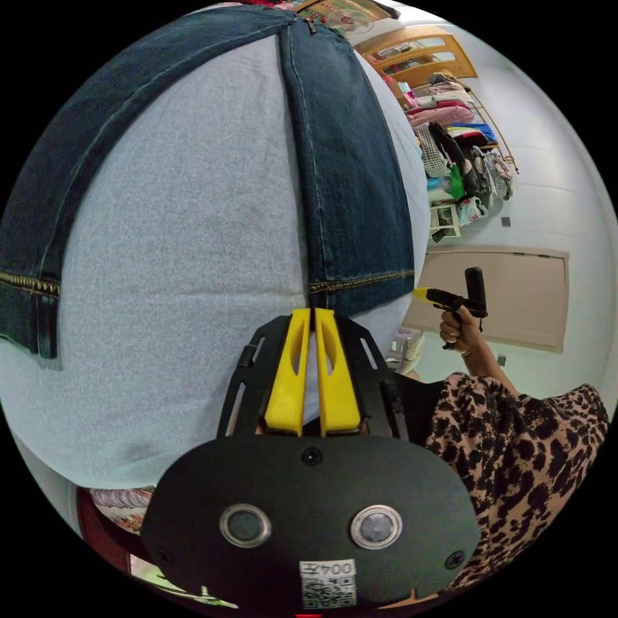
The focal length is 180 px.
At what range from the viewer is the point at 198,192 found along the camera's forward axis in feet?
0.40

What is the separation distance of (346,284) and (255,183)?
0.17 meters

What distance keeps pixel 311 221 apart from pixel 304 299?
3.71 inches

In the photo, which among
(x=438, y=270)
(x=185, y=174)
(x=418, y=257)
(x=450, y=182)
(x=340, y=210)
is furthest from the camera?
(x=438, y=270)

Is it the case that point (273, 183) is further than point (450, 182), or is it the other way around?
point (450, 182)

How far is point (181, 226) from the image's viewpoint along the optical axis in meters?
0.12

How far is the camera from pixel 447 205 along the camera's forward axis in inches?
64.83

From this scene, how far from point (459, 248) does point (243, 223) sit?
308.0 centimetres

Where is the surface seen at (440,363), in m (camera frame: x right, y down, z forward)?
(1.975, 0.729, 2.302)

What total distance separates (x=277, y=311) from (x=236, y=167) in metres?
0.16

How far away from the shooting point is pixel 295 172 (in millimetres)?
183

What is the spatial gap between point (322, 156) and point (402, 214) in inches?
10.59

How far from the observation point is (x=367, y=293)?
0.29 meters

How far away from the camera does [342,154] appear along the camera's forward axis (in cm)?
22.4

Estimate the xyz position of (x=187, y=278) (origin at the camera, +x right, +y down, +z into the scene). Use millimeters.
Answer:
(-105, -32, 130)

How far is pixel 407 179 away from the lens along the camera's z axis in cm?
41.4

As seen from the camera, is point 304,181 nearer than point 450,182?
Yes

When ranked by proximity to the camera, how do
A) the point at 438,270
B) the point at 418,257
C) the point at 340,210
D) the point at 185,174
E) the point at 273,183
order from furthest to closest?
the point at 438,270
the point at 418,257
the point at 340,210
the point at 273,183
the point at 185,174

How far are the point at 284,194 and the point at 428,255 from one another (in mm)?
2956

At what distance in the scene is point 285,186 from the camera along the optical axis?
17.8 centimetres

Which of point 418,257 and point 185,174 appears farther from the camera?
point 418,257

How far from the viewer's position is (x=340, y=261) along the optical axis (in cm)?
24.0

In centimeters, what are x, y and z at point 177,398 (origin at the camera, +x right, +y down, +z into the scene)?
(-12.5, 7.7, 13.0)
